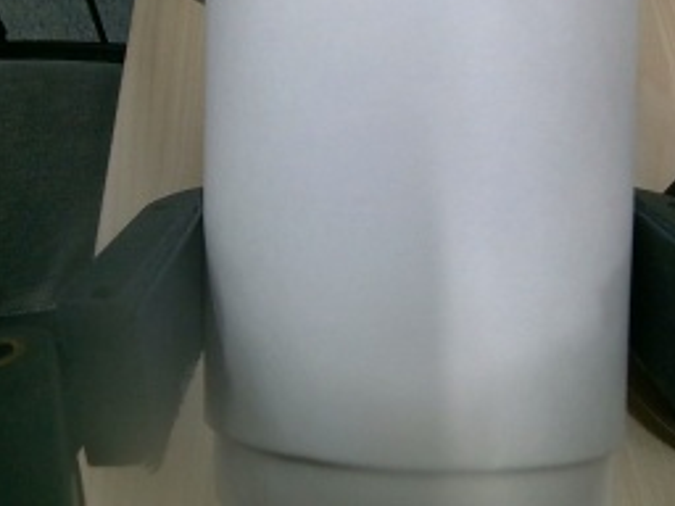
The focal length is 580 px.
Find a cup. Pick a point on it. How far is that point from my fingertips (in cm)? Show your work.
Where the fingertips would meet: pixel (402, 222), depth ~ 11.2 cm
Cup: pixel (420, 162), depth ~ 6.7 cm
Forward = object depth - fingertip depth = 6.7 - 11.2 = -4.5 cm
Right of the fingertips ~ -0.1 cm
Down from the fingertips ~ -1.0 cm
Straight-line distance = sqrt(forward**2 + right**2 + down**2) = sqrt((-4.5)**2 + (-0.1)**2 + (-1.0)**2) = 4.6 cm
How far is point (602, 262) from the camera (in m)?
0.076
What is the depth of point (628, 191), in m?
0.080
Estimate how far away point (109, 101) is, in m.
0.360
